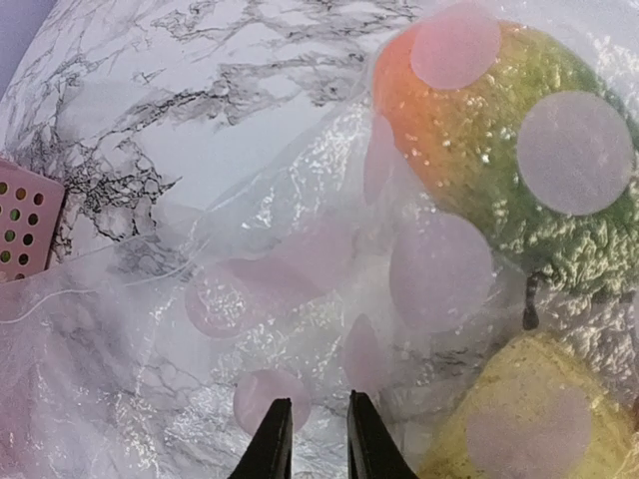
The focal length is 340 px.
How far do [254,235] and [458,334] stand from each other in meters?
0.09

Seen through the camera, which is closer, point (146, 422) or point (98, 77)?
point (146, 422)

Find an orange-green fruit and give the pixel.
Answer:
(499, 131)

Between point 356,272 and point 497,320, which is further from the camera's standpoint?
point 356,272

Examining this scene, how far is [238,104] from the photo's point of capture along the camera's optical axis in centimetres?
16.7

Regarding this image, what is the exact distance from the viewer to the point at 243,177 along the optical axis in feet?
0.51

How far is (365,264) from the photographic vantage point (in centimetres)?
12.8

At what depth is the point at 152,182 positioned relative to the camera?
17.8cm

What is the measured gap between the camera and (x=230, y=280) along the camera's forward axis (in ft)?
0.48

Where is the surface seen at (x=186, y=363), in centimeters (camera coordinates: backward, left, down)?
(-14.9, 6.0, 6.0)

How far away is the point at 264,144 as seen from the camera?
6.14 inches

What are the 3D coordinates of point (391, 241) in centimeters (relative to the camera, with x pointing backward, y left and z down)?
(-12.6, -3.0, 0.2)

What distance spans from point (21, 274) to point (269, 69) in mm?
219

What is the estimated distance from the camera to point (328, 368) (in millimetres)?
126

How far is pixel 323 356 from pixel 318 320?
1.4 cm

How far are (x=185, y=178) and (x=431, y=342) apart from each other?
0.459 ft

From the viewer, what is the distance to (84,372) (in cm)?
17.6

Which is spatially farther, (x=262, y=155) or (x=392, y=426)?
(x=262, y=155)
